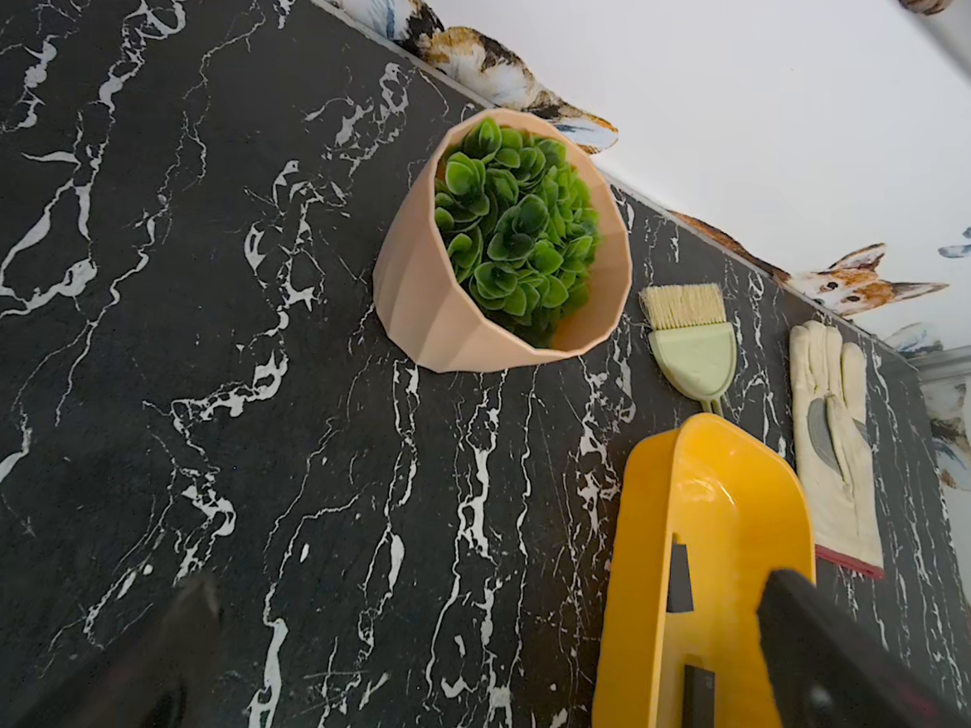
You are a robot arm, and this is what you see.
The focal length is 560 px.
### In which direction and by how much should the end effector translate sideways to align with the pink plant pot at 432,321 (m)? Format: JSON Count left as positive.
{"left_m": 0.034}

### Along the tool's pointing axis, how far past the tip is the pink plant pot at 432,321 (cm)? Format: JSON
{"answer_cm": 19.5}

